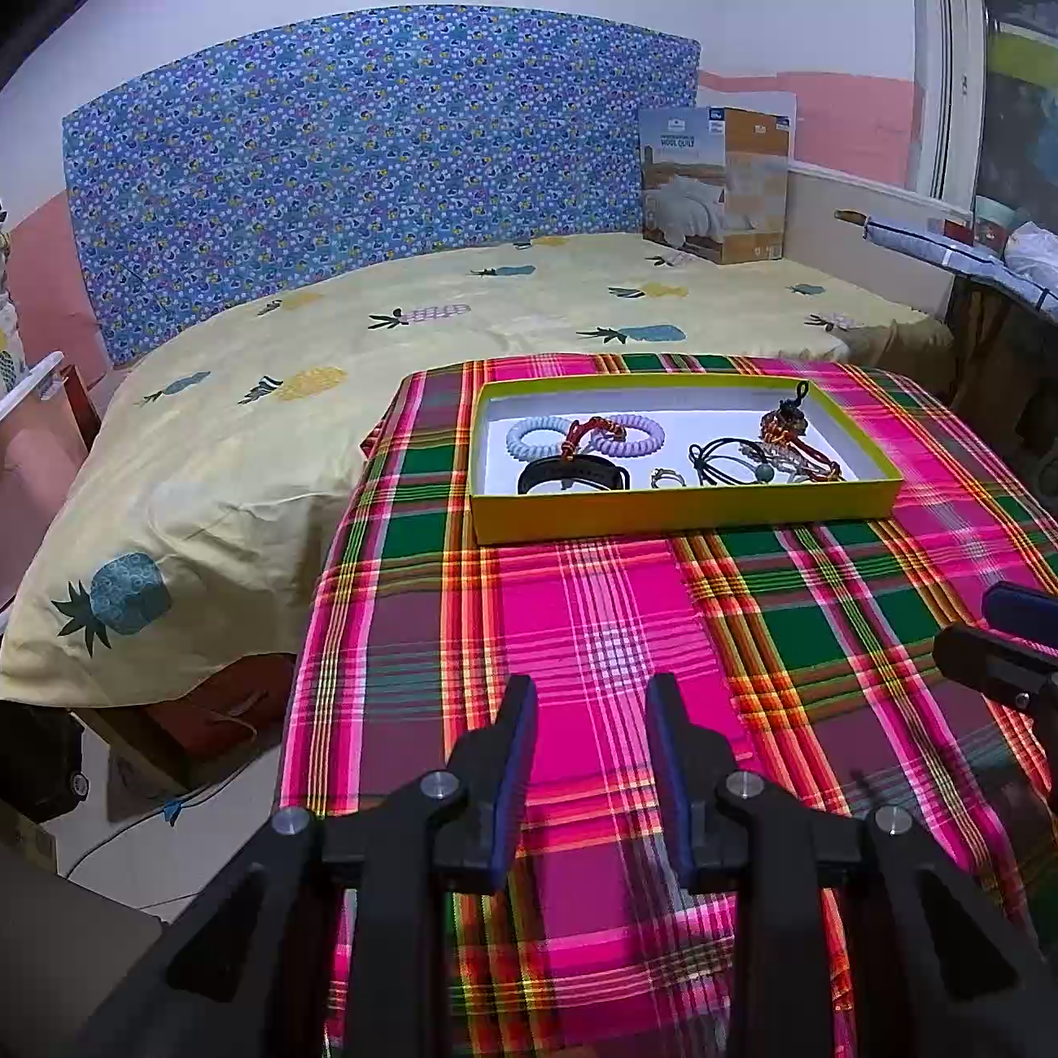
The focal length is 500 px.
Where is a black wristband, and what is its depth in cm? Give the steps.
Position in the image: (597, 472)
Edges: (520, 475), (626, 470)
Apparent size = √((626 − 520)² + (475 − 470)²) = 106 px
True size ≈ 6.5 cm
Depth = focal length × true size / apparent size = 500 × 6.5 / 106 = 30.7 cm
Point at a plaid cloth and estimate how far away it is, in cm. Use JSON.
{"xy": [797, 637], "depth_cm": 23.4}
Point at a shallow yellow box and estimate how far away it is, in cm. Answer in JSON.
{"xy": [697, 409], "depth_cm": 39.5}
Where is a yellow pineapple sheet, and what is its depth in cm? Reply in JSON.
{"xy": [181, 556], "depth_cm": 38.9}
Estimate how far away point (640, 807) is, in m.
0.175
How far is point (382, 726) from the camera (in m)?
0.193
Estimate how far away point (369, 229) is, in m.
1.041
